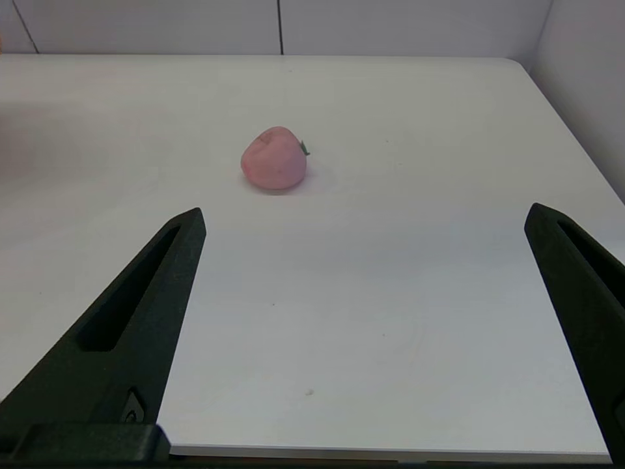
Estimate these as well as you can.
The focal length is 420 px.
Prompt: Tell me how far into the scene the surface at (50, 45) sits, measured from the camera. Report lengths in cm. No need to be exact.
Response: approximately 71 cm

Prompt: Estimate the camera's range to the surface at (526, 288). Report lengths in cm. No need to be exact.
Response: approximately 32 cm

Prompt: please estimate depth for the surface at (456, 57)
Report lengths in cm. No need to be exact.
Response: approximately 67 cm

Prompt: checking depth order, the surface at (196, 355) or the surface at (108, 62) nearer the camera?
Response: the surface at (196, 355)

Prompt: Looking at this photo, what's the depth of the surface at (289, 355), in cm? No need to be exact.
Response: approximately 28 cm

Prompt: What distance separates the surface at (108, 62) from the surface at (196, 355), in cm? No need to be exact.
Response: approximately 59 cm

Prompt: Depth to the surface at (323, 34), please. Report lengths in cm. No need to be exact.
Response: approximately 66 cm

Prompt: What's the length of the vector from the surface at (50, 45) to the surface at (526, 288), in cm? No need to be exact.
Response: approximately 80 cm

